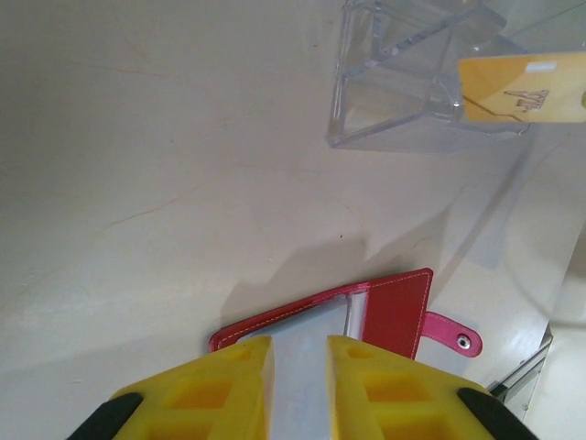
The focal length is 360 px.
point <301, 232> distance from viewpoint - 16.8 centimetres.
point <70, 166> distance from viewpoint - 10.2 centimetres.
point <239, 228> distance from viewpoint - 14.6 centimetres.
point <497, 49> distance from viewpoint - 23.6 centimetres.
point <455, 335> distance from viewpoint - 25.0 centimetres.
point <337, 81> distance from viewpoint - 15.6 centimetres.
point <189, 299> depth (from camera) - 14.0 centimetres.
